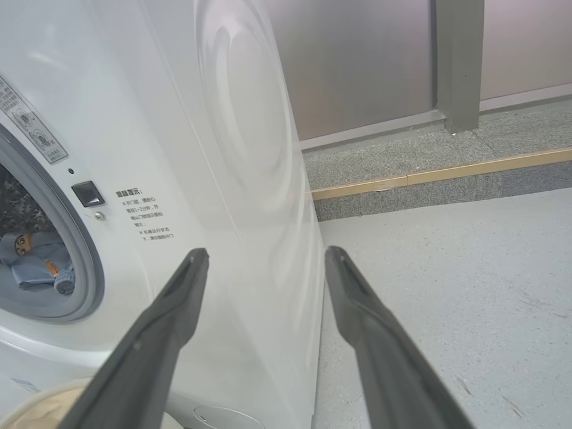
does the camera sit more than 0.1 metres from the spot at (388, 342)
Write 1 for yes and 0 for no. 0
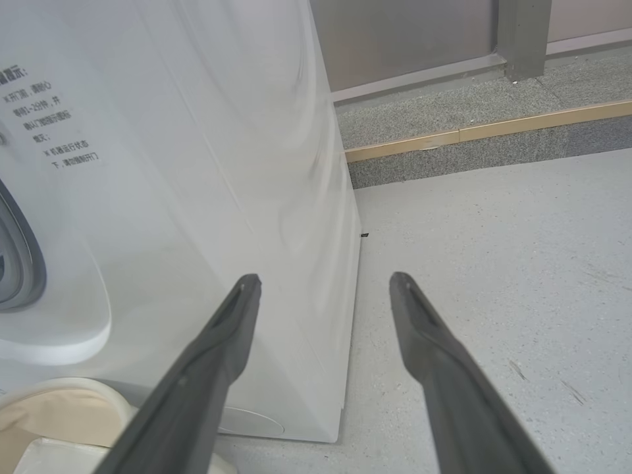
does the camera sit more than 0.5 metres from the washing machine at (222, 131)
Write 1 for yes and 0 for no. 0
